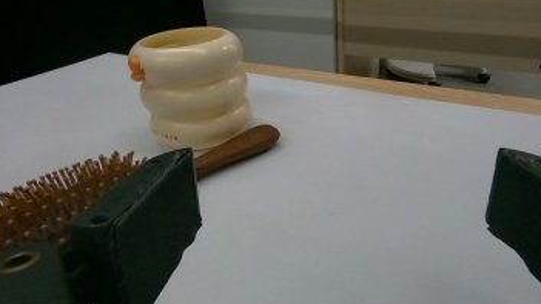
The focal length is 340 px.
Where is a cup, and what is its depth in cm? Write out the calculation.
Location: (191, 85)
Edges: (143, 103), (247, 80)
Size in pixels = sqrt((247 - 143)**2 + (103 - 80)**2) = 107 px
Actual size ~ 9.7 cm
Distance from the camera = focal length * actual size / size in pixels = 340 * 9.7 / 107 = 30.8 cm
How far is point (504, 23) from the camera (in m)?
1.19
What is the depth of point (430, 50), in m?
1.36
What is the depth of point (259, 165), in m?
0.30
